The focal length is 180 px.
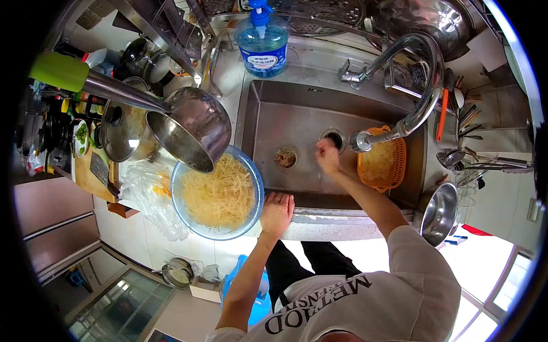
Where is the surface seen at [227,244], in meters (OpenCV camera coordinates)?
(-0.450, 0.662, 1.314)

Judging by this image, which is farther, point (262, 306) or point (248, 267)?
point (262, 306)

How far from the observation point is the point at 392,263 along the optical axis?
23.0 centimetres

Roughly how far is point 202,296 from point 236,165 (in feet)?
4.489

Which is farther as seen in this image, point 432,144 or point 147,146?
point 432,144

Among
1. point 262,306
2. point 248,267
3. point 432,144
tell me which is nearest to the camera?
point 248,267

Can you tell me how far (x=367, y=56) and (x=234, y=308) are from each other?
0.801 meters

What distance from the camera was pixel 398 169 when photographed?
625 millimetres

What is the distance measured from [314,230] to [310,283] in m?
0.181

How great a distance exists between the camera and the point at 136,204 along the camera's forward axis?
0.433m

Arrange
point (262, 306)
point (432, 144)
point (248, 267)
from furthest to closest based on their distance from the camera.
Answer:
1. point (262, 306)
2. point (432, 144)
3. point (248, 267)

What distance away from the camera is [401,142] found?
0.590 metres

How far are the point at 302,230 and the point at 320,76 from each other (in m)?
0.459

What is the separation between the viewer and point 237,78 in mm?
459

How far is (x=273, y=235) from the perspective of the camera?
1.430ft

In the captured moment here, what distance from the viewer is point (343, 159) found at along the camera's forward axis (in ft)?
2.433

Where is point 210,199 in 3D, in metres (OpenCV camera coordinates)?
(-0.156, 0.073, 0.360)

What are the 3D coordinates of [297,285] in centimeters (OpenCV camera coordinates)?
(5.3, 38.7, 46.8)

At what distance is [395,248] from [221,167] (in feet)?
1.352

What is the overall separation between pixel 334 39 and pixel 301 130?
36.6 centimetres

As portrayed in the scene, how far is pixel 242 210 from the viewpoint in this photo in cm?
40.5

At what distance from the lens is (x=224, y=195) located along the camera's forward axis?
0.373 meters
